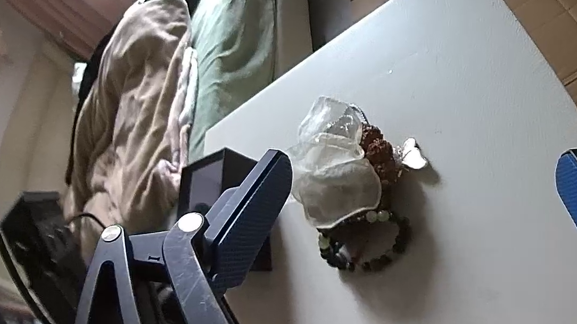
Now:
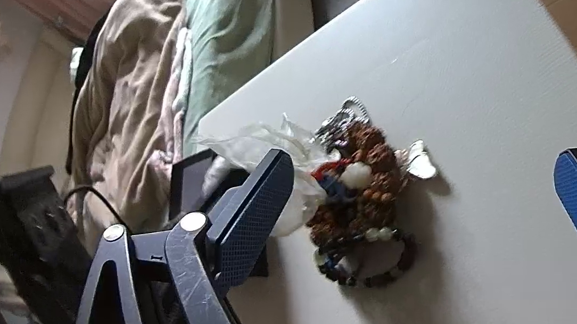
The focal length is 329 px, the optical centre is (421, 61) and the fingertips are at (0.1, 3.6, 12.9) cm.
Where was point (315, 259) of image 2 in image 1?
[317, 244]
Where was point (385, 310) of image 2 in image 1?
[382, 294]
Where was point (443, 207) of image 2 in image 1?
[433, 194]
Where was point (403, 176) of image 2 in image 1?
[398, 168]
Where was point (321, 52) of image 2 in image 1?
[322, 67]
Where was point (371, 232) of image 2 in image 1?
[370, 214]
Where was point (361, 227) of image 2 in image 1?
[360, 212]
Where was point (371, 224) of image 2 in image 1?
[369, 209]
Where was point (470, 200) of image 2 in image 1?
[460, 189]
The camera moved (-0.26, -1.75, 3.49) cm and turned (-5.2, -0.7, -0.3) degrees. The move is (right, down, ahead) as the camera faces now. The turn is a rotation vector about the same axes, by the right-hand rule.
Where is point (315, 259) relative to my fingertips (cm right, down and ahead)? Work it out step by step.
Match in image 1: (317, 244)
Lens distortion: too large to triangulate
Estimated depth ≈ 18.6 cm
Right of the camera ≈ -7.3 cm
Down from the camera ≈ 13.5 cm
Offset = (right, down, depth) − fingertips = (-7.3, 13.5, 18.6) − (0.1, 3.6, 12.9) = (-7.4, 9.9, 5.7) cm
Would the fingertips close on that exact spot? no
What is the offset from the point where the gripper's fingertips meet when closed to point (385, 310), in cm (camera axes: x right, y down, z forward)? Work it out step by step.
Match in image 1: (382, 294)
Lens distortion: too large to triangulate
Estimated depth ≈ 16.9 cm
Right of the camera ≈ -2.4 cm
Down from the camera ≈ 16.4 cm
Offset = (right, down, depth) − fingertips = (-2.4, 16.4, 16.9) − (0.1, 3.6, 12.9) = (-2.5, 12.8, 4.0) cm
Would the fingertips close on that exact spot? no
